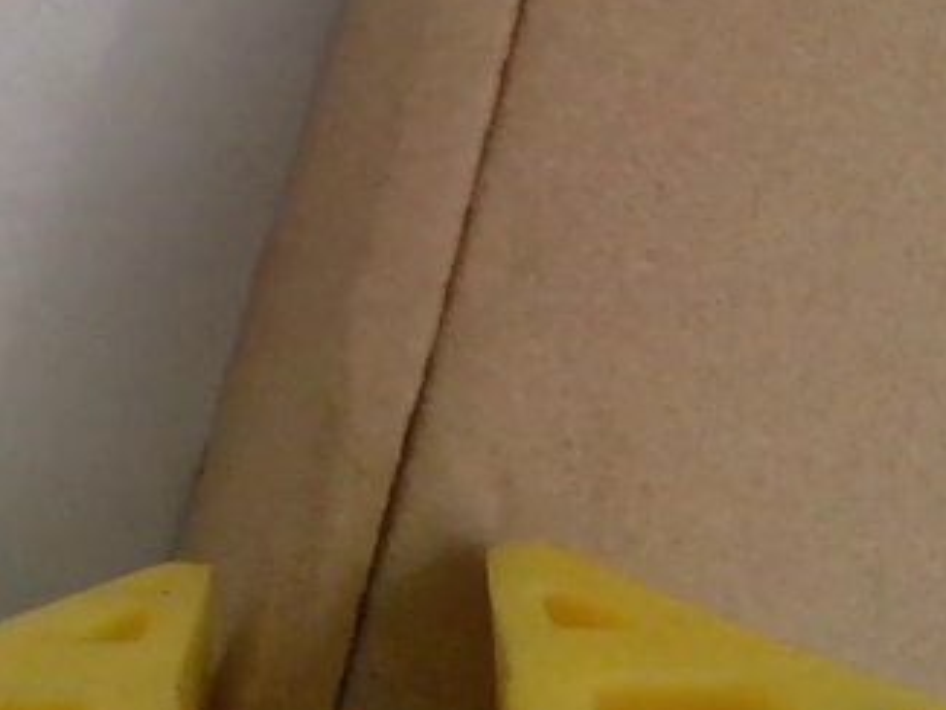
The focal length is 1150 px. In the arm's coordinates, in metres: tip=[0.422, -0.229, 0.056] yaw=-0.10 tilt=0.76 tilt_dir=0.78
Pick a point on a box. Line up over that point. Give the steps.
Box: at (845, 225)
Spot straight below the gripper: (341, 619)
Error right in the image: about 0.043 m
Error up in the image: about 0.032 m
Image right, in the arm's axes = (cos(yaw), sin(yaw)) = (cos(-0.10), sin(-0.10)) = (0.995, -0.100)
Image up, in the arm's axes = (-sin(yaw), cos(yaw)) = (0.100, 0.995)
Move = error right * image right + error up * image up = 0.043 * (0.995, -0.100) + 0.032 * (0.100, 0.995) = (0.046, 0.028) m
Target = tip + move = (0.422, -0.229) + (0.046, 0.028) = (0.468, -0.201) m
Length of the move = sqrt(0.046^2 + 0.028^2) = 0.054 m
Lined up before moving (within 0.02 m)? 0.054 >= 0.02, so no
